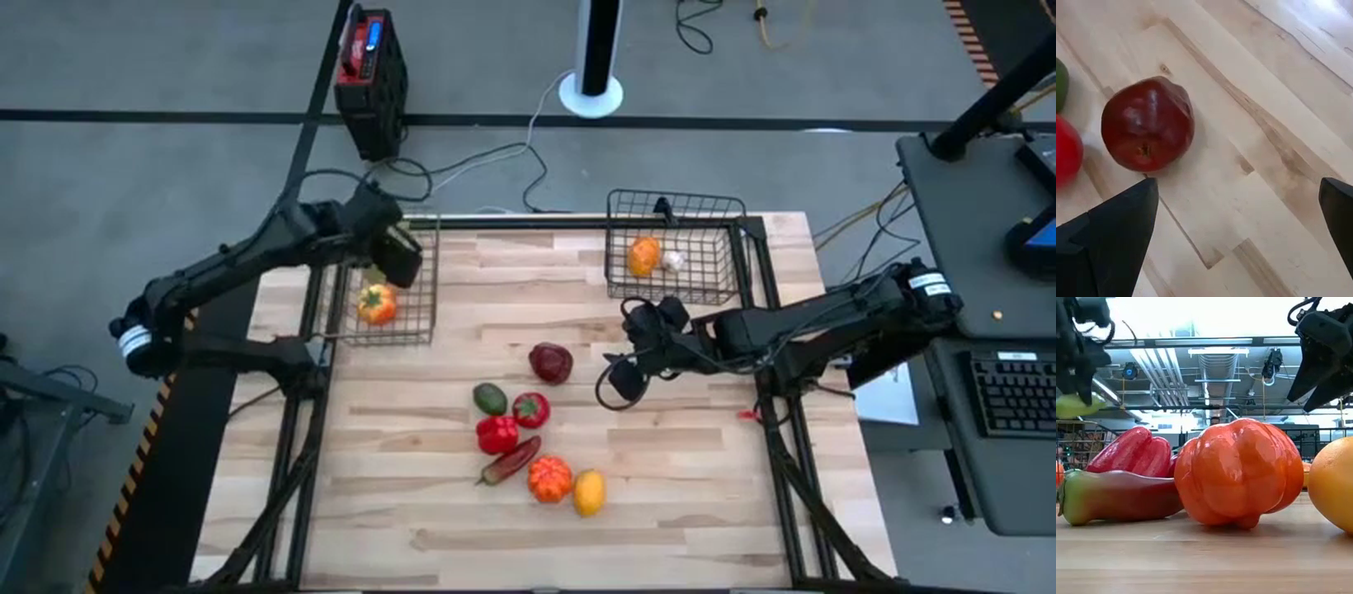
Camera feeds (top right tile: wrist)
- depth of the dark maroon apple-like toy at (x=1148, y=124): 0.203m
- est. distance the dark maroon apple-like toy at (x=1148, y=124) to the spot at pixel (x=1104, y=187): 0.095m
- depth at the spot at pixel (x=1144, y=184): 0.099m
